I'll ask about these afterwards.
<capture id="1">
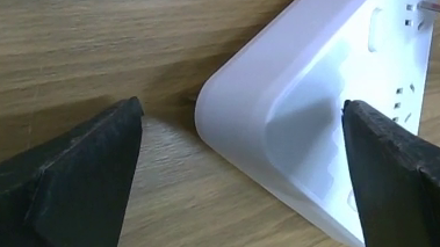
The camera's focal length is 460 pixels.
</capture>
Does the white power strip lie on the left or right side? right
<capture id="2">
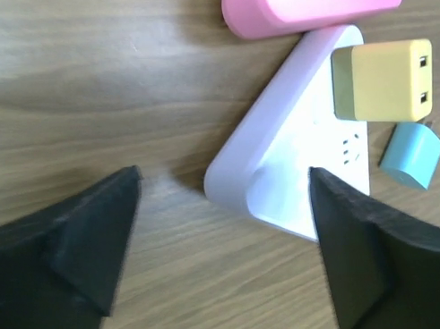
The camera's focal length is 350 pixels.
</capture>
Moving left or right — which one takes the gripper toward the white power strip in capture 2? right
